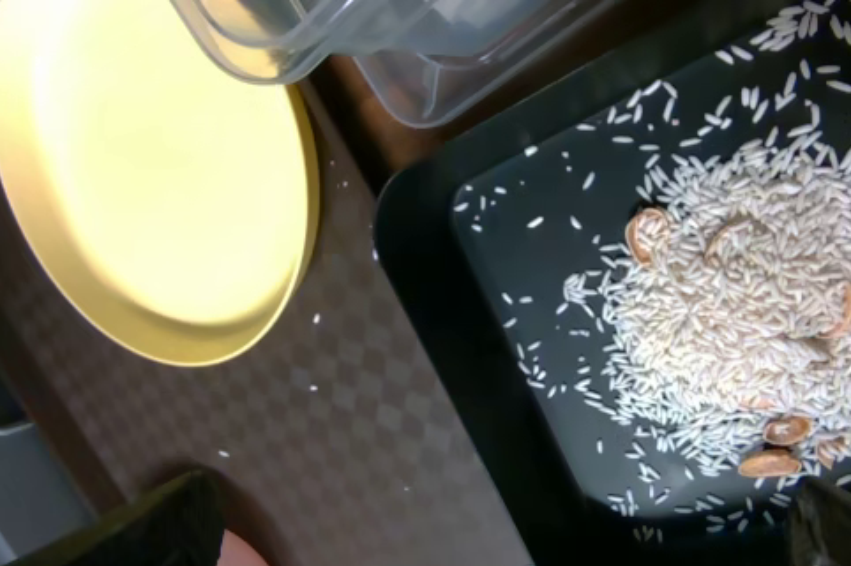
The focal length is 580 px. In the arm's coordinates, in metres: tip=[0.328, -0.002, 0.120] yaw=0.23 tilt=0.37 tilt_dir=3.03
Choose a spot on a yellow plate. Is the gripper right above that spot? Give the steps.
Yellow plate: at (158, 156)
Going straight down, the gripper lands at: (618, 311)
Offset right in the image ≈ -0.218 m
Offset up in the image ≈ 0.052 m
Image right, in the arm's axes = (cos(yaw), sin(yaw)) = (cos(0.23), sin(0.23)) = (0.974, 0.228)
Image up, in the arm's axes = (-sin(yaw), cos(yaw)) = (-0.228, 0.974)
Move = offset right × image right + offset up × image up = -0.218 × (0.974, 0.228) + 0.052 × (-0.228, 0.974) = (-0.224, 0.001) m
Target = tip + move = (0.328, -0.002) + (-0.224, 0.001) = (0.104, -0.001) m
Distance to move = √((-0.224)² + 0.001²) = 0.224 m
Lined up (within 0.02 m)? 0.224 ≥ 0.02, so no
